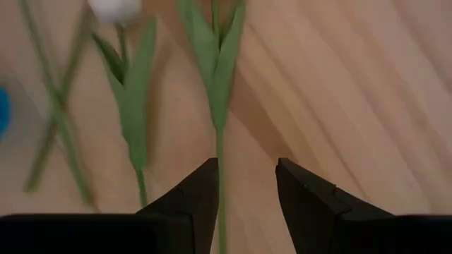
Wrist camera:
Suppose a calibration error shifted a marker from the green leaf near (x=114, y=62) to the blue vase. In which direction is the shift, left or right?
left
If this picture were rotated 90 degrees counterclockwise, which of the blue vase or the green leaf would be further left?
the green leaf
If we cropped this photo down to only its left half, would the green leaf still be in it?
yes
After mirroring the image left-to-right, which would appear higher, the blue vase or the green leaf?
the green leaf
